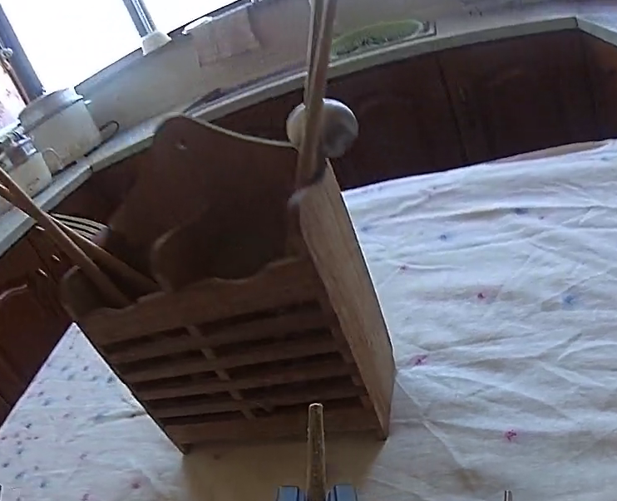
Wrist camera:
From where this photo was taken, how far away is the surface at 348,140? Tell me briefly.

The camera is separated from the surface at 348,140 by 26.1cm.

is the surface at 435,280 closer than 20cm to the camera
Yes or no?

No.

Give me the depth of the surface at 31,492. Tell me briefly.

The surface at 31,492 has a depth from the camera of 32.8cm.

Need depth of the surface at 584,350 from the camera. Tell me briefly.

In camera coordinates, the surface at 584,350 has a depth of 26.1cm.

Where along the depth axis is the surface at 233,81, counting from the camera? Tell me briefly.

The surface at 233,81 sits 184.9cm from the camera.

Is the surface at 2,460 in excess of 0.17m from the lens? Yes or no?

Yes.

